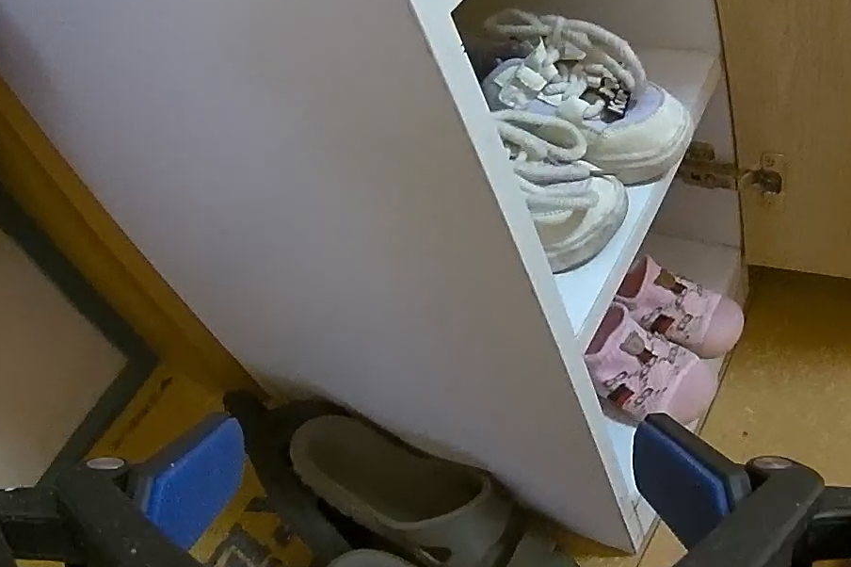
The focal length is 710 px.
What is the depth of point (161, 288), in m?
0.701
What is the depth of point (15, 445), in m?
0.799
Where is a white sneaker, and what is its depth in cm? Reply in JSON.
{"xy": [578, 73], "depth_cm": 42.2}
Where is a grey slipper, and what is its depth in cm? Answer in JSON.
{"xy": [447, 515], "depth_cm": 50.4}
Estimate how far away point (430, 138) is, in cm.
26.2
